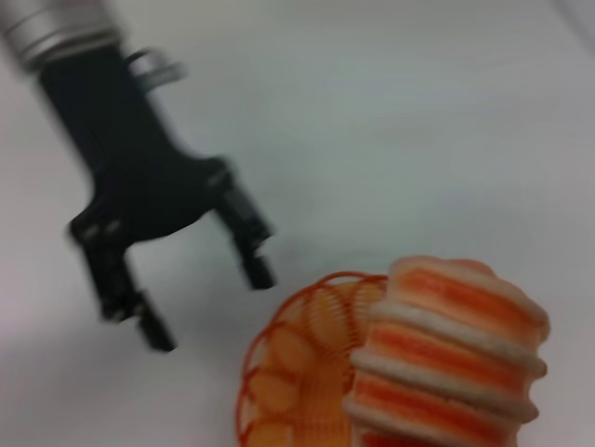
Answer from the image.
Locate the basket and estimate the distance from the camera (cm).
<308, 362>, 33.7 centimeters
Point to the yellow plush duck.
Not in the image.
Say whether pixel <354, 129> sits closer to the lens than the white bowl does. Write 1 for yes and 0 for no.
Not in this picture.
